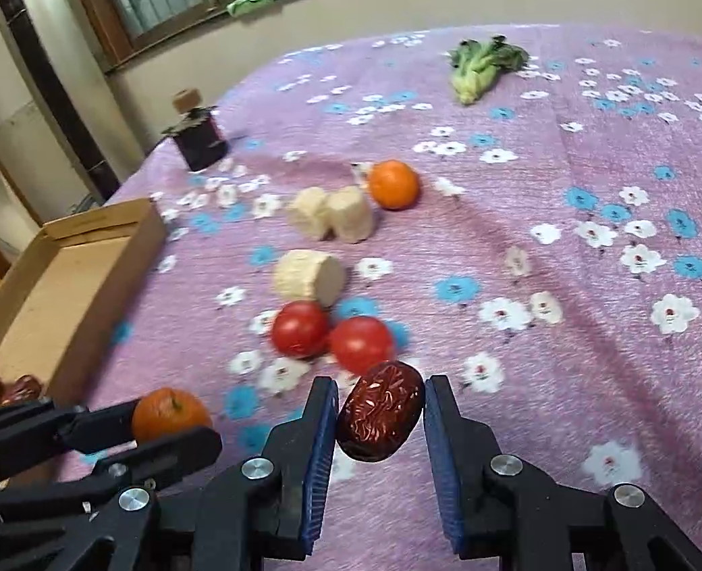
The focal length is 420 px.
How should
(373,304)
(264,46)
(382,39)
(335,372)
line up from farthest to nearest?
(264,46)
(382,39)
(373,304)
(335,372)

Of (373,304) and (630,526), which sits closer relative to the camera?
(630,526)

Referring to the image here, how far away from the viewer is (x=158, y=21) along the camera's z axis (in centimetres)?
164.4

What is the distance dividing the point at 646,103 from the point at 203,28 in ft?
5.431

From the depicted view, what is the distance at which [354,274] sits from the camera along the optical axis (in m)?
0.252

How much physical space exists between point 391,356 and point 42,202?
2.227 meters

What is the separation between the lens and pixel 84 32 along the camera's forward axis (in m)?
1.434

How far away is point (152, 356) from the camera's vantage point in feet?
0.851

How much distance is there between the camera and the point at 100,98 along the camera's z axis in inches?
62.12

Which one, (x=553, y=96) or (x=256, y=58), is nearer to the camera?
(x=553, y=96)

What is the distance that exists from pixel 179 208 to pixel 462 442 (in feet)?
1.251

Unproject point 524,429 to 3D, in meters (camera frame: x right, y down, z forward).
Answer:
(0.073, 0.061, 0.157)

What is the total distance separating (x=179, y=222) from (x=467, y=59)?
35.9 centimetres

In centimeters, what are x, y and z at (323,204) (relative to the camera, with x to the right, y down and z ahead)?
(-1.8, -5.3, 27.0)

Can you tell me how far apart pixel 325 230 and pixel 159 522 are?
227 mm

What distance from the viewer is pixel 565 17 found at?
91.5cm

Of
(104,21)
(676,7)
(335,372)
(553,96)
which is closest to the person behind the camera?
(335,372)

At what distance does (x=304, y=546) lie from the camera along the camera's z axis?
0.065 metres

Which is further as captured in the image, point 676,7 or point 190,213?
point 676,7

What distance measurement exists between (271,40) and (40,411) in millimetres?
1547

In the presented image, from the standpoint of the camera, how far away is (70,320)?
0.314 m

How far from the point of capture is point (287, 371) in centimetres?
21.8

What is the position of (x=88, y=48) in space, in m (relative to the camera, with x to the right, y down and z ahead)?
(-1.275, -1.112, 1.453)
